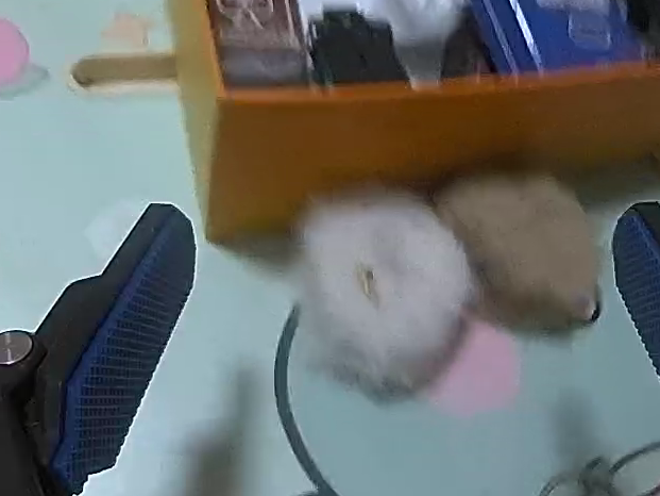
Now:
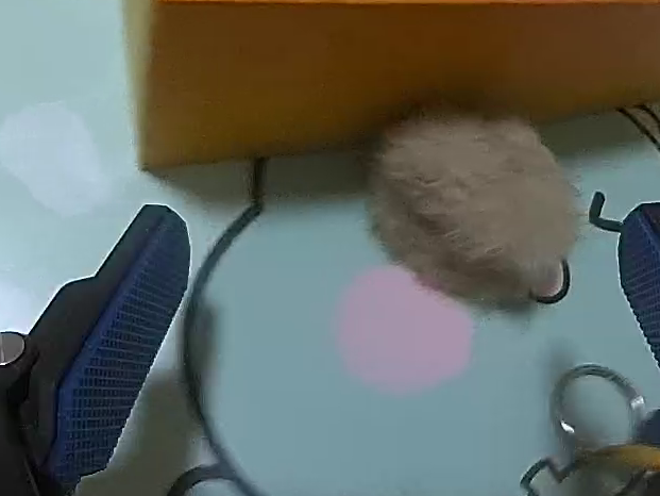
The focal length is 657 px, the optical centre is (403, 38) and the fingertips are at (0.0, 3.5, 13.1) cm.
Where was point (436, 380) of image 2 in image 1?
[493, 401]
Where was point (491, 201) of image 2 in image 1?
[527, 245]
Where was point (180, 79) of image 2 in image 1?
[242, 167]
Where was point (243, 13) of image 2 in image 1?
[302, 108]
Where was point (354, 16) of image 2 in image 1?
[401, 113]
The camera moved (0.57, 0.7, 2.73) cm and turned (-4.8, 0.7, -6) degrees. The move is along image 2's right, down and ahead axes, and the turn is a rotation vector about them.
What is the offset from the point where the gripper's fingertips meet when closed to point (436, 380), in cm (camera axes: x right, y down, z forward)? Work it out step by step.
Same point in image 1: (493, 401)
Lens distortion: too large to triangulate
Estimated depth: about 14.1 cm
Right of the camera: about 0.8 cm
Down from the camera: about 8.1 cm
From the fingertips = (right, down, depth) - fingertips = (0.8, 8.1, 14.1) - (0.0, 3.5, 13.1) = (0.8, 4.6, 1.0) cm
Is that point where the fingertips would close? no
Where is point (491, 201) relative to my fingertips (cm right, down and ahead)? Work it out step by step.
Same point in image 1: (527, 245)
Lens distortion: small
Corrected for the turn = (527, 245) rotated by (4.8, -0.7, 6) degrees = (497, 197)
Parallax in x = 497 - 491 = 6 px, too small to triangulate
Estimated depth: about 14.8 cm
Right of the camera = (x - centre x) * depth / focal length = (491 - 403) * 14.8 / 657 = 2.0 cm
Down from the camera = (y - centre y) * depth / focal length = (201 - 38) * 14.8 / 657 = 3.7 cm
From the fingertips = (right, down, depth) - fingertips = (2.0, 3.7, 14.8) - (0.0, 3.5, 13.1) = (2.0, 0.2, 1.7) cm
Is that point where the fingertips would close? no
